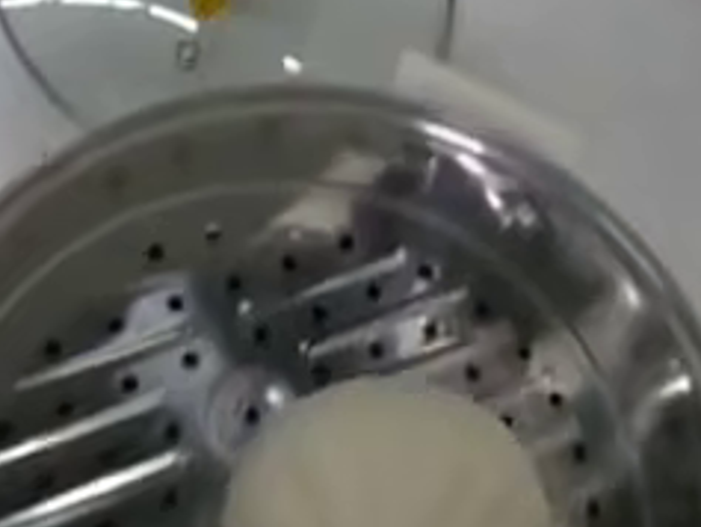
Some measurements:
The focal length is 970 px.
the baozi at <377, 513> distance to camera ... 22.3 centimeters.
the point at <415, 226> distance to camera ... 40.5 centimeters.
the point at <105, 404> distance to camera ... 35.9 centimeters.
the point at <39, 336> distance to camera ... 36.1 centimeters.
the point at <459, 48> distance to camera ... 62.6 centimeters.
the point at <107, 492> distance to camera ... 34.9 centimeters.
